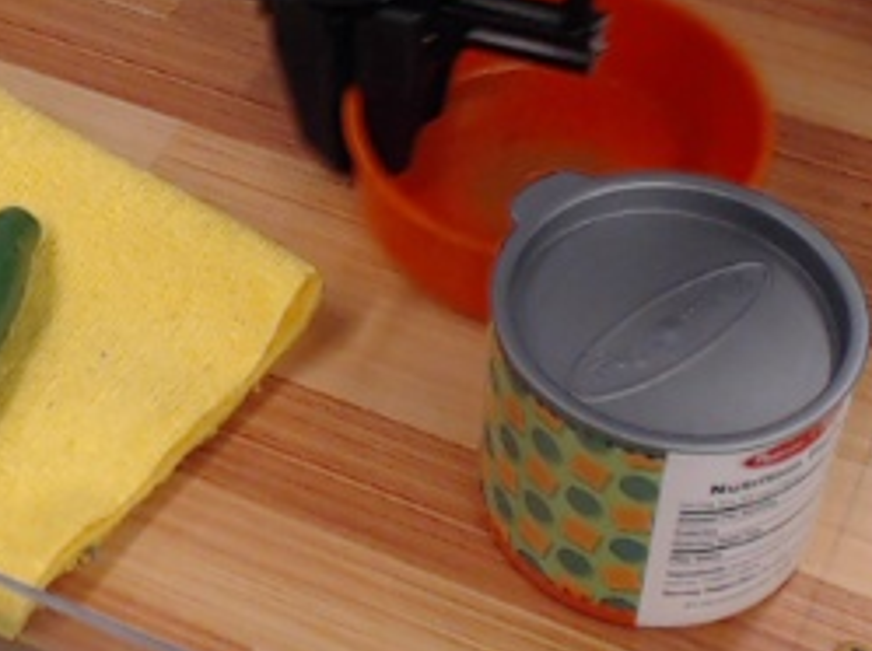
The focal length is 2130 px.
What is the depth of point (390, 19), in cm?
44.6
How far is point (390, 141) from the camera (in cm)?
47.2
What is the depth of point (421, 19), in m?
0.443
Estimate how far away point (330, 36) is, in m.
0.469
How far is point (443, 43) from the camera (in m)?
0.451
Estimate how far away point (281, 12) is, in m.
0.459
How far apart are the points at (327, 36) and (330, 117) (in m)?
0.024
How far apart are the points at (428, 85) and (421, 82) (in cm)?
0.2
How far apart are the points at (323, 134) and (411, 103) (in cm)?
2.9
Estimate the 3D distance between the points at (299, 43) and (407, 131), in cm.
3.1
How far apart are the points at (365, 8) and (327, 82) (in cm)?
2.2
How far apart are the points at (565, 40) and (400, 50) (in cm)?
3.5
